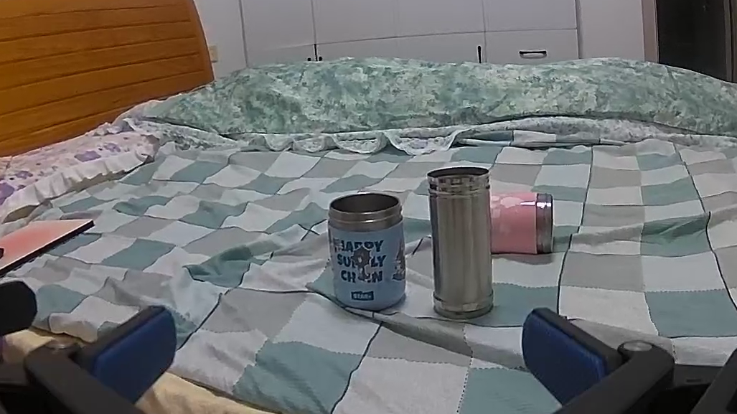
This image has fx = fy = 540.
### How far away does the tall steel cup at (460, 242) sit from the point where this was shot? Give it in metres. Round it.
0.51 m.

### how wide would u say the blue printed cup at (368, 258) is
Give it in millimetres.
77 mm.

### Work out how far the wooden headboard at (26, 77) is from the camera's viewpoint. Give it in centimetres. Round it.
146 cm.

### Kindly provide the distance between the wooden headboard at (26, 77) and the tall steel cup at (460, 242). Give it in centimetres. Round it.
153 cm.

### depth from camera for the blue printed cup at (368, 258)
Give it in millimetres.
537 mm.

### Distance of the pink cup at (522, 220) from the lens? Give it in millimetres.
622 mm.

